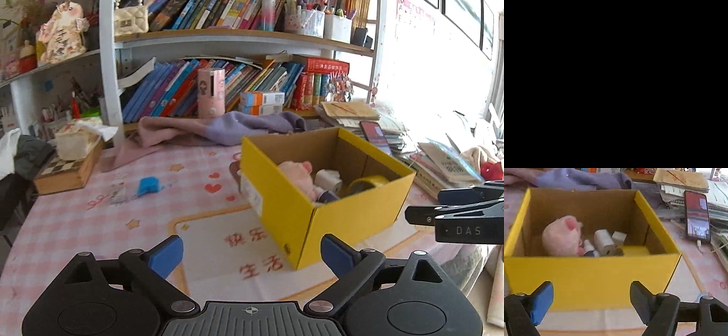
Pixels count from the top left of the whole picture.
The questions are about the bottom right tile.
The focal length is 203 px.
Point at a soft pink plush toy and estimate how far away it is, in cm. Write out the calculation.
Location: (563, 238)
Edge pixels: (541, 237), (580, 235)
Apparent size = √((580 - 541)² + (237 - 235)²) = 39 px
Physical size ≈ 7.4 cm
Distance = focal length × physical size / apparent size = 203 × 7.4 / 39 = 38.5 cm
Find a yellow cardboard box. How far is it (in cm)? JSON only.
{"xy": [592, 276], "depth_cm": 26.3}
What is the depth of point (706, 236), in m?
0.475
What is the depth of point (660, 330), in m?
0.063
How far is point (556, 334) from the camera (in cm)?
27.5
